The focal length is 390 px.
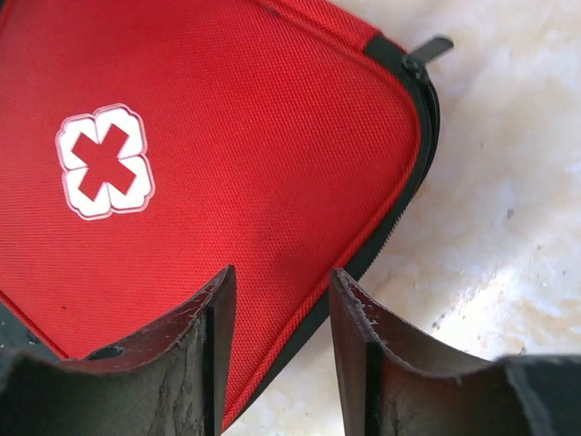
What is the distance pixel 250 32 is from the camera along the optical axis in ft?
0.586

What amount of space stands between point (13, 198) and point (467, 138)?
0.880 ft

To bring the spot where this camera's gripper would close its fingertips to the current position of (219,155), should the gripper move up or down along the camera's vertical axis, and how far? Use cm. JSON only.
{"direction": "up", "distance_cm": 5.0}

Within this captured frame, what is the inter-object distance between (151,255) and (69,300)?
0.201 feet

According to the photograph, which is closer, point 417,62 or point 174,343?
point 174,343

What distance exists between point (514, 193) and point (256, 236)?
6.33 inches

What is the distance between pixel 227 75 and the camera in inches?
7.08

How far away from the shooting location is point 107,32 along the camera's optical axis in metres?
0.198

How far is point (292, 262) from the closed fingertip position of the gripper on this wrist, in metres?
0.026

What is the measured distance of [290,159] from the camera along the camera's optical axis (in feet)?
0.564

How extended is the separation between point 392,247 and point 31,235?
21.5cm

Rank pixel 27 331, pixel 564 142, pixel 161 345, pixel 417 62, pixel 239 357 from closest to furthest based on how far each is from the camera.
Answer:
pixel 161 345, pixel 417 62, pixel 239 357, pixel 564 142, pixel 27 331

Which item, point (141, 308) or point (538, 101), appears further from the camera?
point (538, 101)

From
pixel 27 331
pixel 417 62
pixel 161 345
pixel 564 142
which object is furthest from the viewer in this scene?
pixel 27 331

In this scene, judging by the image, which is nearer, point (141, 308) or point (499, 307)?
point (141, 308)

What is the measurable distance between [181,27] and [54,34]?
79 mm

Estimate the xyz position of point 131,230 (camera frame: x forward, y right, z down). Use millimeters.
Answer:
(194, -79, 6)

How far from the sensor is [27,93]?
0.217 meters

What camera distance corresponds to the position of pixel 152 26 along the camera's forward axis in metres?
0.191

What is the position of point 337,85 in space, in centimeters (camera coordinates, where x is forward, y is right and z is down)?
(16.8, 2.0, -5.7)

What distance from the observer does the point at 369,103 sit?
6.49 inches

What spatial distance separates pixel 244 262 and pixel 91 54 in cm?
13.4

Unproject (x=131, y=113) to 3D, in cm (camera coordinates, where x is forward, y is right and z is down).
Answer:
(19.2, -7.8, -5.1)

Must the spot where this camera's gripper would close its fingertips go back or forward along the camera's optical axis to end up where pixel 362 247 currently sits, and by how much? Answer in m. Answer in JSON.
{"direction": "forward", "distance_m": 0.020}

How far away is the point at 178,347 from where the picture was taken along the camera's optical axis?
0.248 ft

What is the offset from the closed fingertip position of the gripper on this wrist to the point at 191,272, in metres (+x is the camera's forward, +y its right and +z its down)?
(0.037, -0.044, 0.004)

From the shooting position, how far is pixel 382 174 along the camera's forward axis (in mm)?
163
